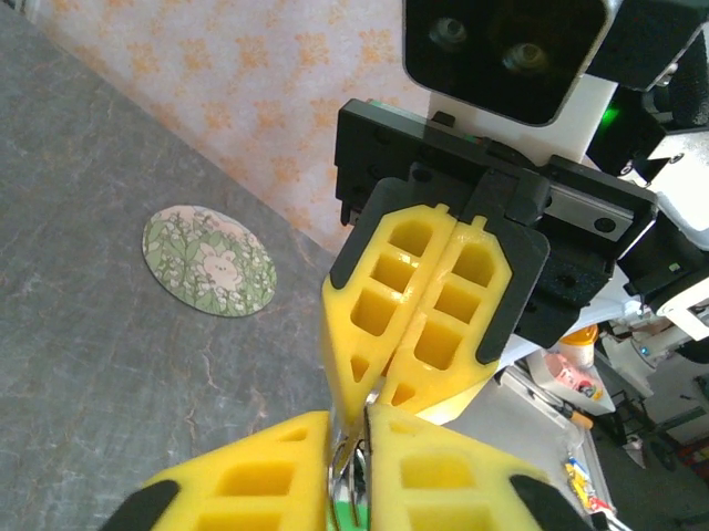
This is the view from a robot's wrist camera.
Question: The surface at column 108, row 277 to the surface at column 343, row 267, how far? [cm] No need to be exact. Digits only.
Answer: 42

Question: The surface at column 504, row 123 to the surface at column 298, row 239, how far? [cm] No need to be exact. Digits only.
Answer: 59

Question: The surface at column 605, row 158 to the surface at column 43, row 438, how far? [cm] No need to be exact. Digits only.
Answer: 43

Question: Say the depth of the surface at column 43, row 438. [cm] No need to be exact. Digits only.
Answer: 34

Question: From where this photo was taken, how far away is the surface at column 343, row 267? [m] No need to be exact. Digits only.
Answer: 0.12

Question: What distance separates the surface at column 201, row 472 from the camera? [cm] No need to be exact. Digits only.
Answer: 7

